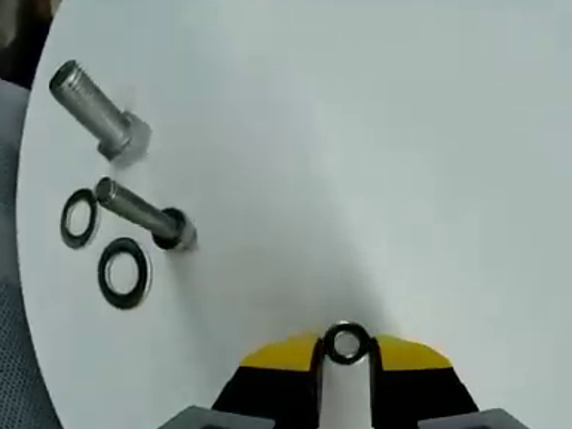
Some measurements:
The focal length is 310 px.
what is distance of the small dark washer at [346, 343] to the camera
Use millimeters. Leave out the unit.
Answer: 124
Is the point at [106, 73] located more distant from the camera compared to the smaller bolt at [143, 213]?
Answer: Yes
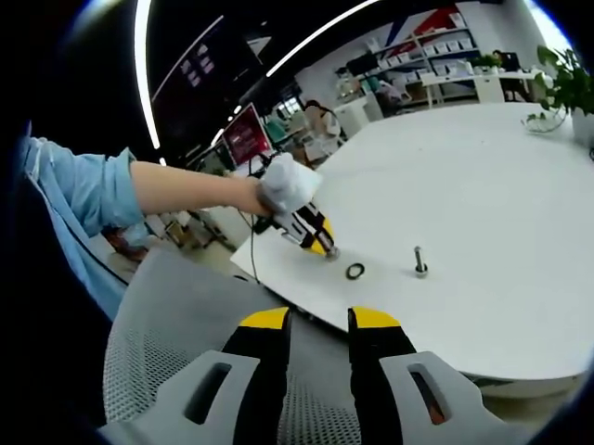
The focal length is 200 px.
what is distance of the point at [258, 279] to the camera
Use millimeters. Leave out the unit.
Answer: 477
Is the point at [255, 139] located more distant from the camera compared to the point at [213, 248]?
Answer: No
